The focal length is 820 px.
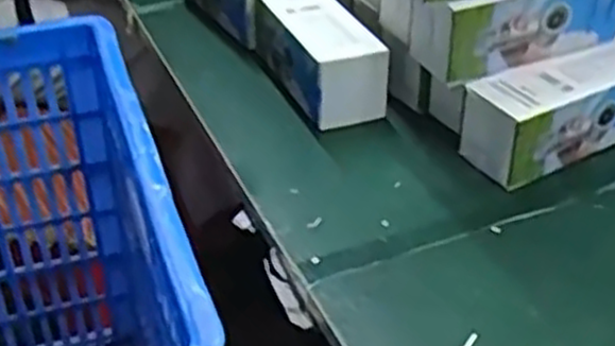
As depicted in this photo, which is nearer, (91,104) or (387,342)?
(387,342)

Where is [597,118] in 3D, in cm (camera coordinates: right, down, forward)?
(24.5, -4.6, 69.2)

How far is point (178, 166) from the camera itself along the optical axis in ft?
4.772

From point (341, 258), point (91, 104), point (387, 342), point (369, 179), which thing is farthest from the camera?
point (91, 104)

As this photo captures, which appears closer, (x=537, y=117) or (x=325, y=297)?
(x=325, y=297)

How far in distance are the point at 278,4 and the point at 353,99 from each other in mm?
149

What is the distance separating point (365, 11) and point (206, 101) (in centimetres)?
18.7

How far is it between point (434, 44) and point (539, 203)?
15.8 centimetres

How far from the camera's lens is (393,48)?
0.755m

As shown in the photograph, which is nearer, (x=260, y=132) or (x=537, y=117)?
(x=537, y=117)

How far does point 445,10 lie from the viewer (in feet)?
2.137

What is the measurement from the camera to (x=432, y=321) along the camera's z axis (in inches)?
22.20

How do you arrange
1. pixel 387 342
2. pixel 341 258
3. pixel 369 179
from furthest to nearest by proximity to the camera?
pixel 369 179, pixel 341 258, pixel 387 342

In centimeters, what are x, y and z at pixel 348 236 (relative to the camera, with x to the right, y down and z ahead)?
(3.2, 4.9, 64.2)

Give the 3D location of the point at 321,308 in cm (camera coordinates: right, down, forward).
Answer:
(1.0, 9.4, 57.4)

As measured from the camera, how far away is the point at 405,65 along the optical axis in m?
0.757

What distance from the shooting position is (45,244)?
2.864 feet

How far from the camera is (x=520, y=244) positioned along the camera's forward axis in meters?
0.624

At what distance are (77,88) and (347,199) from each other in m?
0.286

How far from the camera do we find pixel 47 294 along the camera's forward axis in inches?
35.84

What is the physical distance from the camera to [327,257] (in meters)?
0.623

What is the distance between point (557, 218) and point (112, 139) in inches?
17.42

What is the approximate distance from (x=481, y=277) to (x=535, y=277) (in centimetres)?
3.8
